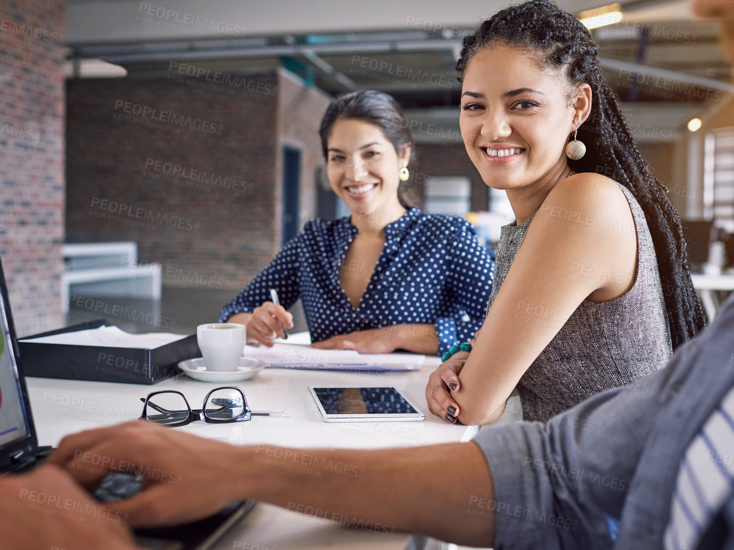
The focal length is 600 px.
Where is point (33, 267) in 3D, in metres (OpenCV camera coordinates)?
(-3.14, -0.07, 5.57)

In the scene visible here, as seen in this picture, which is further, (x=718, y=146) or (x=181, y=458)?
(x=718, y=146)

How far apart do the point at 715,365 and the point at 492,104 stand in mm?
810

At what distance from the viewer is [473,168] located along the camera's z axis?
14066 mm

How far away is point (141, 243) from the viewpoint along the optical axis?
409 inches

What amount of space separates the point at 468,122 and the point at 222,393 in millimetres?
759

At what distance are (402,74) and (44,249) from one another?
21.3 ft

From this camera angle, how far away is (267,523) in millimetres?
655

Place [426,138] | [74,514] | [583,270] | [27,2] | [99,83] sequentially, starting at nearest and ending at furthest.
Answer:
1. [74,514]
2. [583,270]
3. [27,2]
4. [99,83]
5. [426,138]

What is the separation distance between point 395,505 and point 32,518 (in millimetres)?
347

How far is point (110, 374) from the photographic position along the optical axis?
1.25 m

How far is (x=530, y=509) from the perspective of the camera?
0.67 meters

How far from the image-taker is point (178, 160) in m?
10.1

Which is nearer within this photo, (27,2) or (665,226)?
(665,226)

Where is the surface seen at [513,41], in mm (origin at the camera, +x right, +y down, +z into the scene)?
(289, -463, 1184)

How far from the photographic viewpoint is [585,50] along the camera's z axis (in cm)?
123

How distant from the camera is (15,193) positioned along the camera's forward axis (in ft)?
17.4

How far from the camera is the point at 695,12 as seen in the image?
52cm

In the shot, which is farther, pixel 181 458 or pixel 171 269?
pixel 171 269

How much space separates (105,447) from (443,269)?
150 centimetres

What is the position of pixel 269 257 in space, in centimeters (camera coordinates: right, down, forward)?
(-162, -28, 985)

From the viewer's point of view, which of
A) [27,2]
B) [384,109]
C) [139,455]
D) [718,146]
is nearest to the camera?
[139,455]

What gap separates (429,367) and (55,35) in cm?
578
